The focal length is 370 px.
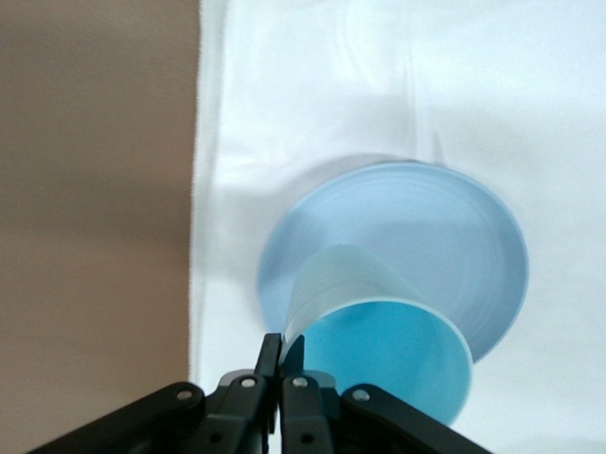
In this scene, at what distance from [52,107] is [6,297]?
0.552ft

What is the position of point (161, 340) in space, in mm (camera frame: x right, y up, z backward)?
(-125, -95, -315)

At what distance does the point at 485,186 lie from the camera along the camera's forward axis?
0.255 meters

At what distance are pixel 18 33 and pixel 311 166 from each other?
201 millimetres

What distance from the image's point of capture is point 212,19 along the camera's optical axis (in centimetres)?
22.2

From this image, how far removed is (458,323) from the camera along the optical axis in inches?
11.60

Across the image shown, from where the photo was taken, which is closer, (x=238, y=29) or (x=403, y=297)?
(x=403, y=297)

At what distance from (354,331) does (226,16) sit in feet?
0.691

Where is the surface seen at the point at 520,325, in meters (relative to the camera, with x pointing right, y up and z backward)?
(0.180, -0.079, -0.305)

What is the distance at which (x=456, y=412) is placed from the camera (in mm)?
157

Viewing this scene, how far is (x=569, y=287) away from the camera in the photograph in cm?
29.0

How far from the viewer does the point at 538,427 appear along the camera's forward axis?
0.351m

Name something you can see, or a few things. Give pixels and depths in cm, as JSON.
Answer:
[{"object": "blue plate", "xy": [445, 237], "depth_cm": 26.9}, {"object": "blue cup", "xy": [379, 345], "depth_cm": 21.6}]

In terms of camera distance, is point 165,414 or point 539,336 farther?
point 539,336

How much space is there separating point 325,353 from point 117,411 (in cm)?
12.8

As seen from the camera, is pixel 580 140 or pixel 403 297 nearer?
pixel 403 297

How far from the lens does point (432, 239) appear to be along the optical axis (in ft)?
0.884

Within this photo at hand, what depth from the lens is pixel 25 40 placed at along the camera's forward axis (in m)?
0.229
